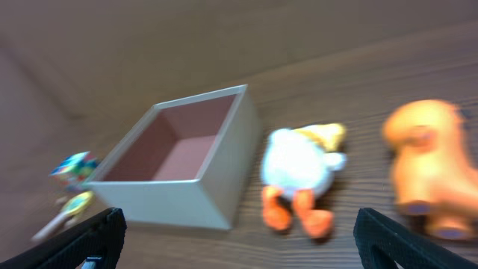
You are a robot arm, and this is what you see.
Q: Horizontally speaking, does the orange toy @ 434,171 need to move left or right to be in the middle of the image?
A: left
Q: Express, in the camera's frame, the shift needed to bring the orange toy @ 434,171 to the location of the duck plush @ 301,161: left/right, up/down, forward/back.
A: 8.8 centimetres left, 0.1 centimetres up, 6.3 centimetres forward
